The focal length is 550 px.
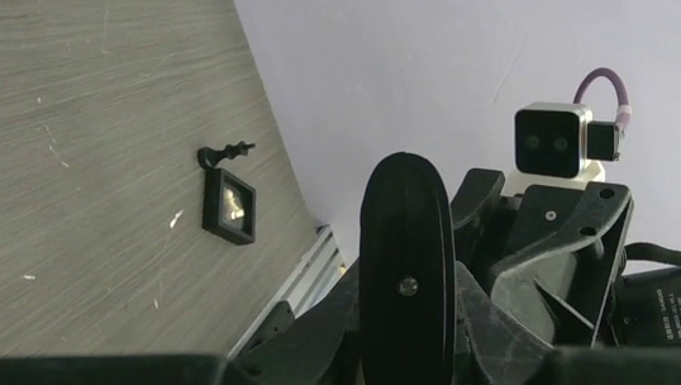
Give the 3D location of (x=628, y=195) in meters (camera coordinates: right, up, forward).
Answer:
(0.148, -0.002, 0.263)

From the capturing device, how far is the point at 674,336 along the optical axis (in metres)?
0.292

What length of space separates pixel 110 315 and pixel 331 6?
1.617ft

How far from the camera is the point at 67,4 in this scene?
0.504 m

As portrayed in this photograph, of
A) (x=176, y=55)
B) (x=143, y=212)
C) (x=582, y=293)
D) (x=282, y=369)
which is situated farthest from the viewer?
(x=176, y=55)

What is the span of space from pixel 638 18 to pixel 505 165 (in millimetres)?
264

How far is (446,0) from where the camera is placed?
2.382 feet

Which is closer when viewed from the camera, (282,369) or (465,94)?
(282,369)

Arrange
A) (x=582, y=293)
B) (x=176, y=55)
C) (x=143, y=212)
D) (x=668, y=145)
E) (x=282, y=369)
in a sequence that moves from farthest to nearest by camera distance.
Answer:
(x=668, y=145) > (x=176, y=55) > (x=143, y=212) > (x=582, y=293) > (x=282, y=369)

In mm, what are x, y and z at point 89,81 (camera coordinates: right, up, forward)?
(-215, 96, 507)

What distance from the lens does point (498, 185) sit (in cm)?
30.6

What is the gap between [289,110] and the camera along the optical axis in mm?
827

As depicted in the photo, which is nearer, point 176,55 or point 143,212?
point 143,212

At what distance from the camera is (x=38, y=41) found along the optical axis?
18.44 inches

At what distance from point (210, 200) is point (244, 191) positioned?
0.185ft

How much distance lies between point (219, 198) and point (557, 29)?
0.483 m

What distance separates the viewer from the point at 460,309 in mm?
99

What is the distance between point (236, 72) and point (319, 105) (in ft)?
0.437

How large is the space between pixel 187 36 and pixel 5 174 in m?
0.300

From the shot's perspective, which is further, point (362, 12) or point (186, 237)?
point (362, 12)

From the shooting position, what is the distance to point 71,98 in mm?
485

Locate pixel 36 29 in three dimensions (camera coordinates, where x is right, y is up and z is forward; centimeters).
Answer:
(-23.8, 12.9, 46.8)

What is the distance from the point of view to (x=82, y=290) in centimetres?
45.2
